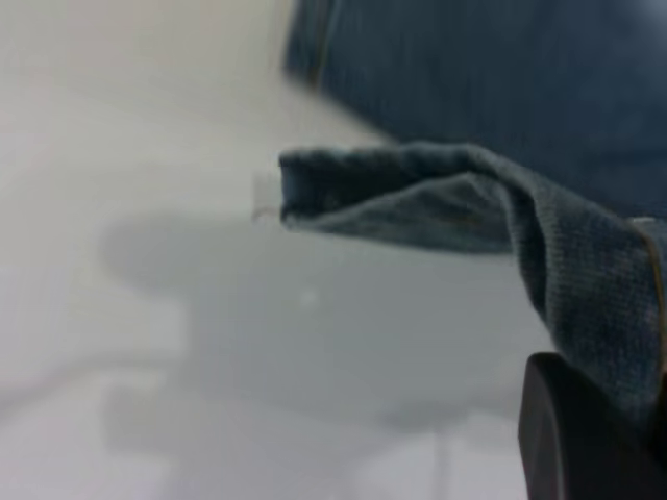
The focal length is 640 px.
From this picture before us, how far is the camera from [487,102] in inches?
11.31

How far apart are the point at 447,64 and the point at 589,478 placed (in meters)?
0.23

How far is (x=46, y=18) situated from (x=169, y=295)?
11.9 cm

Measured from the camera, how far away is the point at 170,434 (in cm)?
25.0

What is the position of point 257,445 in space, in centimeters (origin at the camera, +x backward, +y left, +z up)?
(-25.6, 3.3, -7.5)

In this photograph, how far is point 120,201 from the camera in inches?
9.98

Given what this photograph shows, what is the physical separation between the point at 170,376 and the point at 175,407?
0.01 m

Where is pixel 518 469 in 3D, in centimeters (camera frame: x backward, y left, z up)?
(-27.8, -7.7, -9.2)

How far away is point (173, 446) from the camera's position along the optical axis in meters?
0.25

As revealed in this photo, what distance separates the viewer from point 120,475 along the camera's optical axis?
0.803 feet

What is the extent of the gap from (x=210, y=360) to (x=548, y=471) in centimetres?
17.1

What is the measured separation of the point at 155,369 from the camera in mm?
251

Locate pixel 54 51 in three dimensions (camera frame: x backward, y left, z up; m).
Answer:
(-0.253, 0.112, 0.081)

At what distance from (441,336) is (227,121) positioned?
12.8cm

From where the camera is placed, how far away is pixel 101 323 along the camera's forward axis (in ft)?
0.81

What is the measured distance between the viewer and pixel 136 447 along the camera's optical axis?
0.25 meters

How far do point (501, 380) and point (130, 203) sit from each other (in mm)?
173

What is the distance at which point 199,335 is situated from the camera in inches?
10.06
